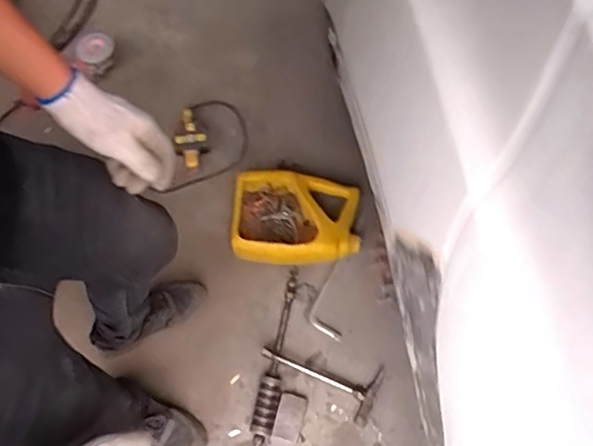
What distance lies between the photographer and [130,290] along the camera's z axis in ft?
2.883

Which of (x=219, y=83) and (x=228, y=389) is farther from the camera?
(x=219, y=83)

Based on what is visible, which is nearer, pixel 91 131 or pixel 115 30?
pixel 91 131

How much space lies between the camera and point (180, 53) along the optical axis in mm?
1549

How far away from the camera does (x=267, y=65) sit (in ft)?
4.883

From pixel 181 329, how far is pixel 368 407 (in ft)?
1.469

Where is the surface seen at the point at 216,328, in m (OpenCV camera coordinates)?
(-0.182, 0.238, 1.232)

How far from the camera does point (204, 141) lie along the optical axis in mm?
1369

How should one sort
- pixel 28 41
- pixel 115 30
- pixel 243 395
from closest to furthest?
pixel 28 41 < pixel 243 395 < pixel 115 30

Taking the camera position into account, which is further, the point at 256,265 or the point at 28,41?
the point at 256,265

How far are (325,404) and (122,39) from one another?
121.2cm

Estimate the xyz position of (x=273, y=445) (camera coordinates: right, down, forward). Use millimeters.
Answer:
(-48, 464, 1137)

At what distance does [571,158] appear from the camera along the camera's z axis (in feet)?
1.120

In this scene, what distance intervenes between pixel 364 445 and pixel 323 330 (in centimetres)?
25.0

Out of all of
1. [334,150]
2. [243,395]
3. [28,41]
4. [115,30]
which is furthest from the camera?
[115,30]

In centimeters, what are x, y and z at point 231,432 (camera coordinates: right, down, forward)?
(-13.8, 44.2, 115.1)

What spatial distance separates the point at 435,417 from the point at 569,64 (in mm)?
331

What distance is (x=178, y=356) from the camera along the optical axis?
121.7 cm

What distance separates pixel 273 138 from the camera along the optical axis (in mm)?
1492

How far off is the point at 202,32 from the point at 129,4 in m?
0.298

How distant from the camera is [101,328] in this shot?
1.077 metres

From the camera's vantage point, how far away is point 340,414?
115.9 cm

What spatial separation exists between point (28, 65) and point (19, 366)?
335mm
